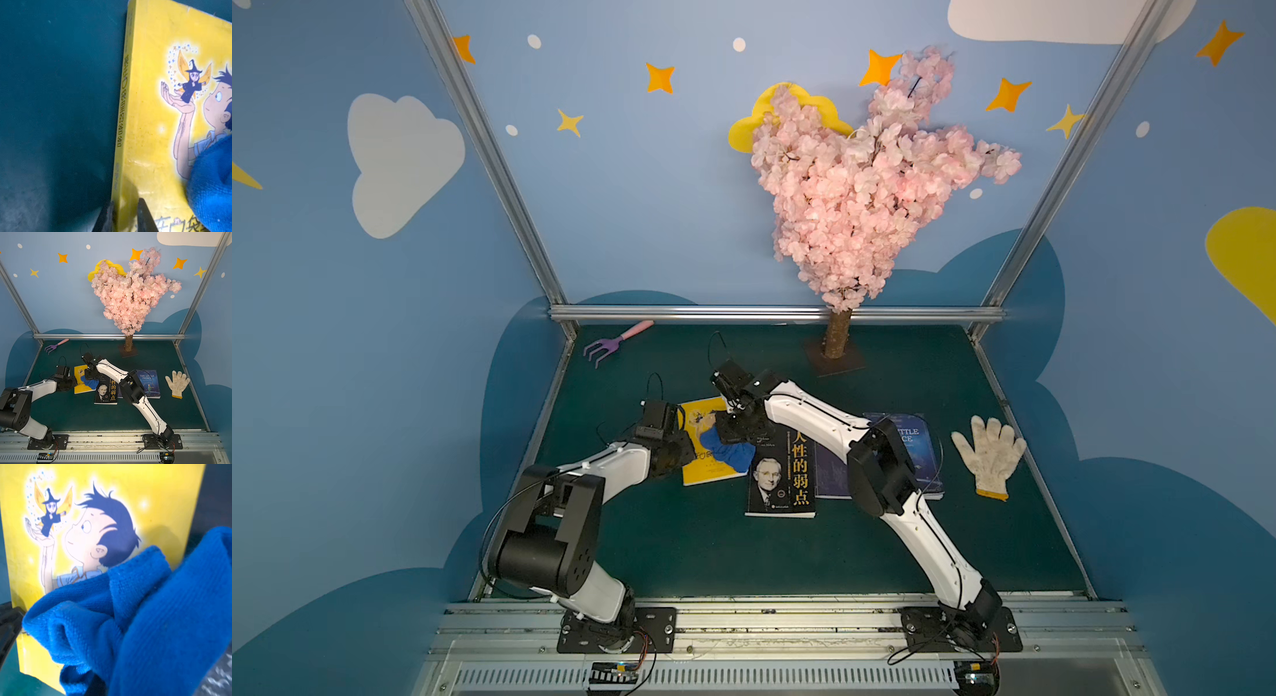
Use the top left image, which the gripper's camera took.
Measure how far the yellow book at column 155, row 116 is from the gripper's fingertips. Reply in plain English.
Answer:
Measured from the fingertips, the yellow book at column 155, row 116 is 2.1 inches away.
